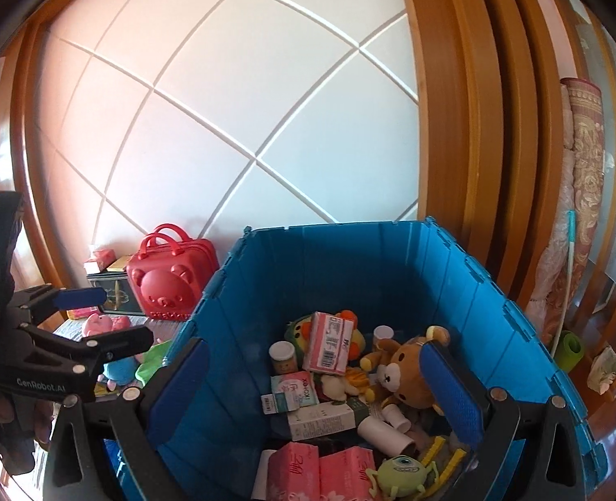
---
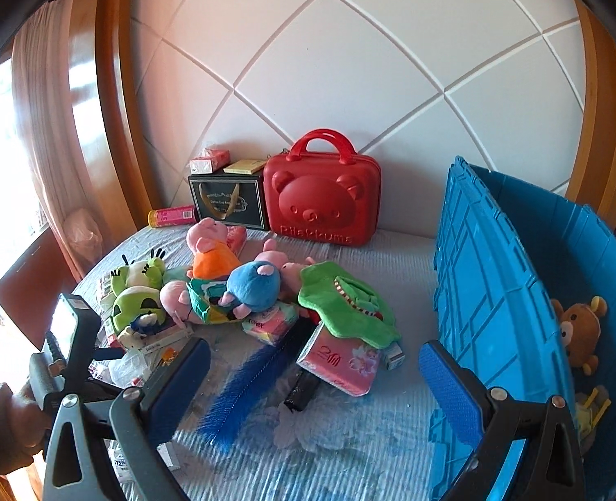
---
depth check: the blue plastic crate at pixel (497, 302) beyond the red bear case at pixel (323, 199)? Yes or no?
No
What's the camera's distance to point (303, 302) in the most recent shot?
Approximately 397 mm.
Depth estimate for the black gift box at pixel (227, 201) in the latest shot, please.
Maybe 753 mm.
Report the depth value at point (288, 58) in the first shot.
Looks like 528 mm.
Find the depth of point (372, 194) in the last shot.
Maybe 582 mm.
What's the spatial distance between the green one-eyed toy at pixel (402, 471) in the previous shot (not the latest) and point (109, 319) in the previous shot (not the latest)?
About 856 mm, straight-line.
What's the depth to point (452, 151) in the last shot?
Its depth is about 571 mm.
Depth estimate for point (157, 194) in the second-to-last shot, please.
696 mm or so.
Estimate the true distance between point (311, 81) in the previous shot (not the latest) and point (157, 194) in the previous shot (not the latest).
572 mm
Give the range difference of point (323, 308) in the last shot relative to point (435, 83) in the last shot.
My estimate is -101 mm.
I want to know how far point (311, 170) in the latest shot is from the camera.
Roughly 583 mm.
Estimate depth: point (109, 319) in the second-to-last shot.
The depth is 600 mm.
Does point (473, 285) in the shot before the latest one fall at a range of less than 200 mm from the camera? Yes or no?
No
